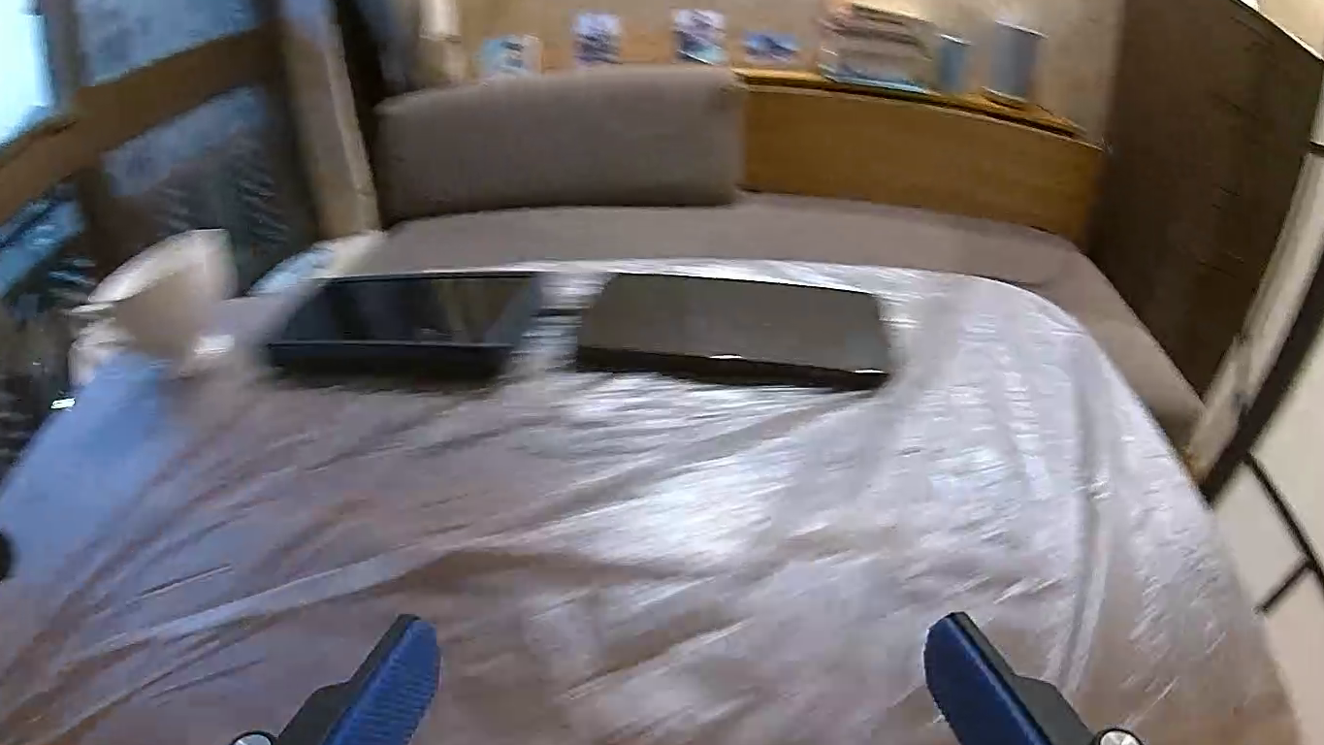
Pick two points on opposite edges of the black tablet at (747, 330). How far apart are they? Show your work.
Physical size ~ 13.5 cm
Endpoints: (584, 316), (888, 343)
Size in the image = sqrt((888 - 584)**2 + (343 - 316)**2) = 305 px
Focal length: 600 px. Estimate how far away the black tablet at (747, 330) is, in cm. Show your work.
Distance from the camera = focal length * physical size / size in the image = 600 * 13.5 / 305 = 26.6 cm
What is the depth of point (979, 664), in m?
0.09
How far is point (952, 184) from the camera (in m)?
1.32
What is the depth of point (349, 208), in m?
1.37
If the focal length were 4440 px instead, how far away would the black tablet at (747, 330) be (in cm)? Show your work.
Distance from the camera = focal length * physical size / size in the image = 4440 * 13.5 / 305 = 196.5 cm
